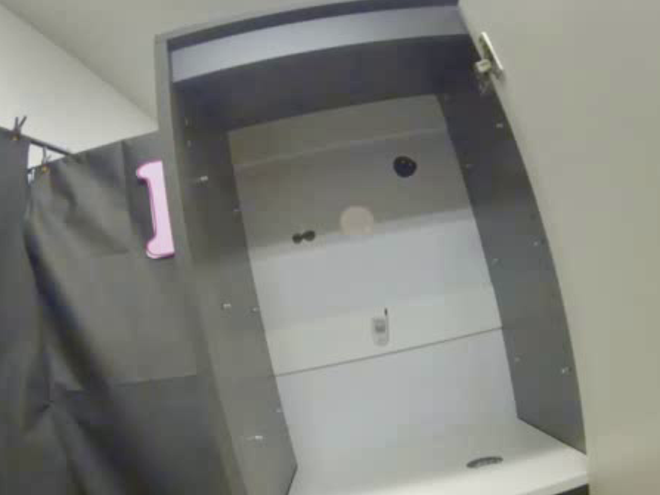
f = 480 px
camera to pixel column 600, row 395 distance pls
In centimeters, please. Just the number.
37.0
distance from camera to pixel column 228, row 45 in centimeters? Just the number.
48.2
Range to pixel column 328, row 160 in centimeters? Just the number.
70.5
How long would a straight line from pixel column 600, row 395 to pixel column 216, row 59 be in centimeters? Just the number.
55.5
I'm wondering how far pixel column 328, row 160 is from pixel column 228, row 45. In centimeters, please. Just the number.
27.3
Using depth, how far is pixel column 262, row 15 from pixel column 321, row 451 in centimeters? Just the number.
69.9
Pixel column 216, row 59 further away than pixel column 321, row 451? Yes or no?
no
